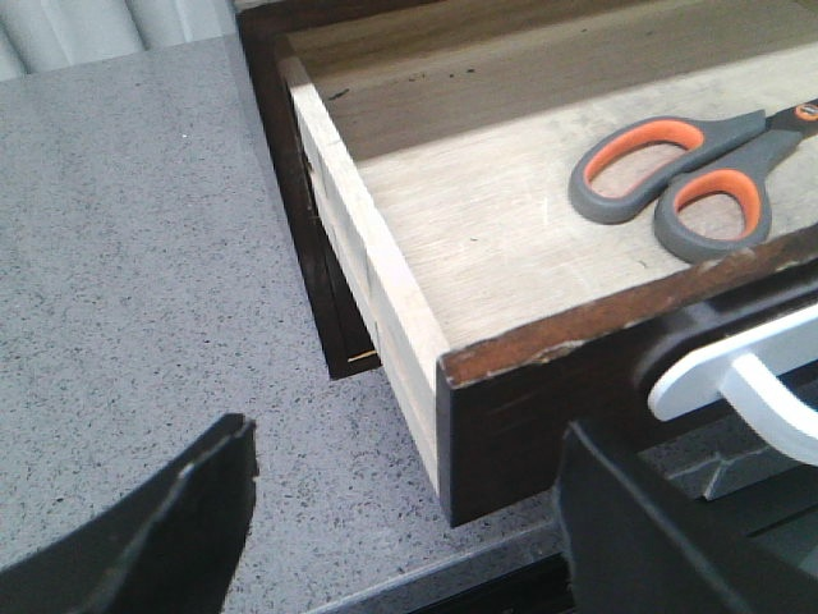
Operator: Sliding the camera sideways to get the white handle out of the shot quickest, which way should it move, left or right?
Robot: Left
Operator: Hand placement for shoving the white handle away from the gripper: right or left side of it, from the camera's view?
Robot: Left
